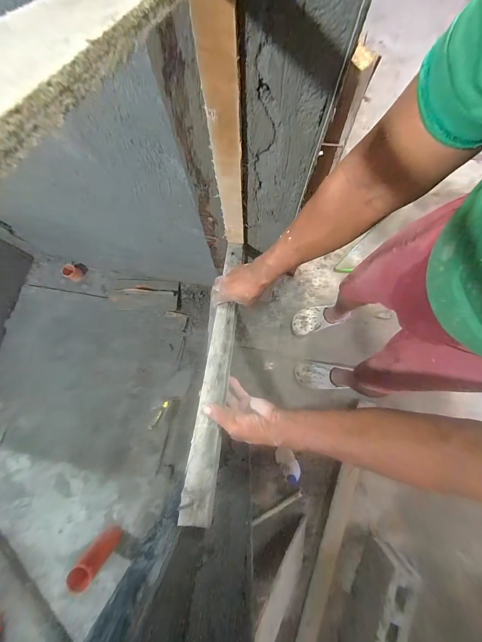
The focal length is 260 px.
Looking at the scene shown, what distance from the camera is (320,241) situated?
0.368m

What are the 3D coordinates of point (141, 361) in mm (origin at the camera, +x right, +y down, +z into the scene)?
(-475, 192, 1236)

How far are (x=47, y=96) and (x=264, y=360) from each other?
1.205 m

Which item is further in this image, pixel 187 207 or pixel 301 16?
pixel 187 207

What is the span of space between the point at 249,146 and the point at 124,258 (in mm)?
777

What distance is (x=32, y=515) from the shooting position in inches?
44.83

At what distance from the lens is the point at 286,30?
0.251m

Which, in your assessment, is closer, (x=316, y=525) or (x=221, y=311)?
(x=221, y=311)

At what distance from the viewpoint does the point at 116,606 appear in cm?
25.2

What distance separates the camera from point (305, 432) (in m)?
0.403

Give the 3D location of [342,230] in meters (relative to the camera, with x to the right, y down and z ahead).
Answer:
(0.136, -0.121, 0.344)

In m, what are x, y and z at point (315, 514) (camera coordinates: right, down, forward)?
(0.339, 0.886, 1.178)

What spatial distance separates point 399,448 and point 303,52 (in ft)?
1.505

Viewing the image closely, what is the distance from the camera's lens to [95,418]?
47.11 inches

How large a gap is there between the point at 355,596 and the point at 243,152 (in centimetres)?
158.3

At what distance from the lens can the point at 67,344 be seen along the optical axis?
48.70 inches

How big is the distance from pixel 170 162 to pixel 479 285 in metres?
0.537

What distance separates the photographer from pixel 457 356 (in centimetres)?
52.7

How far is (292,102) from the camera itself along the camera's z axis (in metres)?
0.312

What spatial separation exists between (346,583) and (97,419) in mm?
1278

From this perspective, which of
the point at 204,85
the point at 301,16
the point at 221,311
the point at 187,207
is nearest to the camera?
the point at 301,16

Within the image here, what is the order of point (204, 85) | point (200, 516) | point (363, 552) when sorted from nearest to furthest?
point (204, 85)
point (200, 516)
point (363, 552)

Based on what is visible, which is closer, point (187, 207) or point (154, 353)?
point (187, 207)
